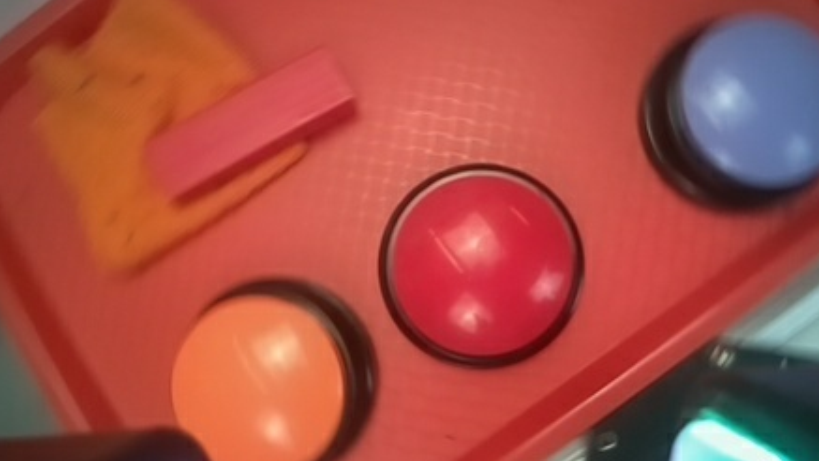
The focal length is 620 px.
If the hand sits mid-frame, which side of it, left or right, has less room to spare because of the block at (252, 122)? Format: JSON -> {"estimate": "left"}
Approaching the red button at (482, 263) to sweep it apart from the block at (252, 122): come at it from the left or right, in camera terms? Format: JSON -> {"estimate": "left"}
